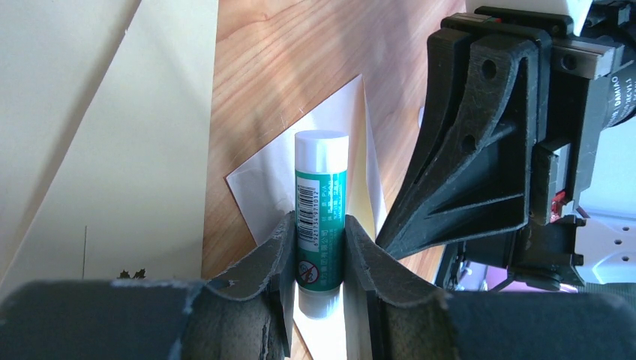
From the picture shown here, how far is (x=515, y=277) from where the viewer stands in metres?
0.413

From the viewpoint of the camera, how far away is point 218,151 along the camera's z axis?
116 mm

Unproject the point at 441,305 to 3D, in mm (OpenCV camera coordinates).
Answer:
(14, 14, 38)

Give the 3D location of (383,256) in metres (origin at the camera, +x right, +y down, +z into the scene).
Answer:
(0.018, 0.022, 0.095)

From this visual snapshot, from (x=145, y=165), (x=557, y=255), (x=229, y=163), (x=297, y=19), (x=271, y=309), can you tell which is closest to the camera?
(x=271, y=309)

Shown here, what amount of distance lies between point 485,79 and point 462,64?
0.065 feet

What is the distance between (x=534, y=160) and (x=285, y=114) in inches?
4.53

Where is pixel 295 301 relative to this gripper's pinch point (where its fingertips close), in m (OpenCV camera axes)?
(-0.013, 0.042, 0.014)

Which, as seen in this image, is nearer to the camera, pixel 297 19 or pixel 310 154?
pixel 310 154

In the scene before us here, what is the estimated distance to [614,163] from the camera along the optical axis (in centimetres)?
60.8

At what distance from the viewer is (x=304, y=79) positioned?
0.495 feet

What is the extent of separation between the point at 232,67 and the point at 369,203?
135 millimetres

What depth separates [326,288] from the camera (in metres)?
0.124

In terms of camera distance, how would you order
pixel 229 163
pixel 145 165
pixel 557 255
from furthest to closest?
pixel 557 255, pixel 229 163, pixel 145 165

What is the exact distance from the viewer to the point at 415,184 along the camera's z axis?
16.8 centimetres

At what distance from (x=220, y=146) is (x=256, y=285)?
0.060m

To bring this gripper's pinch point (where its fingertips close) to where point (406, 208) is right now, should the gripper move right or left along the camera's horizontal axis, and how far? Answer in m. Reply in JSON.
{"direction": "right", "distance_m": 0.045}

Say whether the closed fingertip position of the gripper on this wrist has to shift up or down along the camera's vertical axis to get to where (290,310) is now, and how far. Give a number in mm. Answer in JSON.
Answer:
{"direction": "down", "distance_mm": 26}

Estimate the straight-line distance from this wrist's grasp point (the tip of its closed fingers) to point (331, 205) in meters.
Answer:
0.035

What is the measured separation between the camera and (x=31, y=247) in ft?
0.240

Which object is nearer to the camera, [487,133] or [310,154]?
[310,154]

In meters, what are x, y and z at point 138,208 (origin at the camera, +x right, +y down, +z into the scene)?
(-0.053, 0.007, 0.093)

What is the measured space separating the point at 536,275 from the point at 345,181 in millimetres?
391

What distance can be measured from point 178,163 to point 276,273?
49mm

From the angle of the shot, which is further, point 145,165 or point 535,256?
point 535,256

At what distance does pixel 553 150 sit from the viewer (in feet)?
0.453

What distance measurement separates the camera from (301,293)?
0.419 feet
